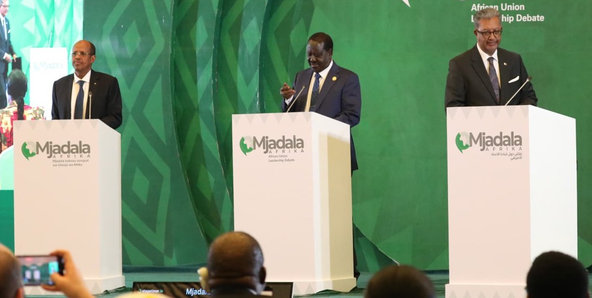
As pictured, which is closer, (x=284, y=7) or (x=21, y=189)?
(x=21, y=189)

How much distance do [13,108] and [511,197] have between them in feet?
22.3

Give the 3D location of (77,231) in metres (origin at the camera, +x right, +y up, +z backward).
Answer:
(-1.30, -0.49, -11.55)

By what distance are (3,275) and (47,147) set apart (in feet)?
24.2

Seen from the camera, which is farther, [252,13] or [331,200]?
[252,13]

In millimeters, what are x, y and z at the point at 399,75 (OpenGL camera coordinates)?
(819, 582, -15324)

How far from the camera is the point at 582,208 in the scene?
14.8 m

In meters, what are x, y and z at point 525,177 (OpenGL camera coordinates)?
(1.18, -0.14, -9.89)

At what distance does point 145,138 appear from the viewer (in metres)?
15.4

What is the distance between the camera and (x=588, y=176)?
14.9 m

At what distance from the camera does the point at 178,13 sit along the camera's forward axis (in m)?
15.7

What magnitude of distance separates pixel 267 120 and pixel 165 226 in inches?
179

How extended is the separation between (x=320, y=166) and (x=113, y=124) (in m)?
1.71

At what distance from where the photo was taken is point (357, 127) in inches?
612

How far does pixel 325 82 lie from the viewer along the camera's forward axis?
39.8ft

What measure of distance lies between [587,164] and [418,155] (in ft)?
4.43

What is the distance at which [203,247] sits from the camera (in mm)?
15372

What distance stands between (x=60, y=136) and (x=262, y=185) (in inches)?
52.6

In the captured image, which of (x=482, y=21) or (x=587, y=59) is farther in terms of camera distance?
(x=587, y=59)

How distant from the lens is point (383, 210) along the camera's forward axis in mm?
15389

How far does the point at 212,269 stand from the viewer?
5.41 m
